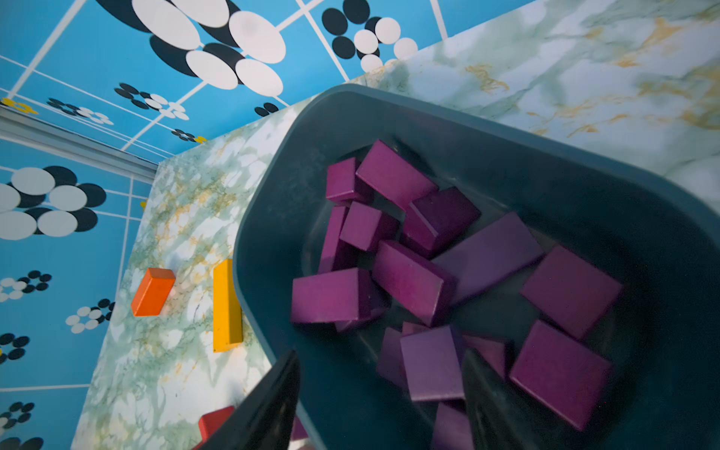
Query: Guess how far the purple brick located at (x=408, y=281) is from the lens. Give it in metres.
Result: 0.153m
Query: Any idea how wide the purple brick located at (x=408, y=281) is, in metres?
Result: 0.031m
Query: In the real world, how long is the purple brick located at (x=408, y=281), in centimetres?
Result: 5.4cm
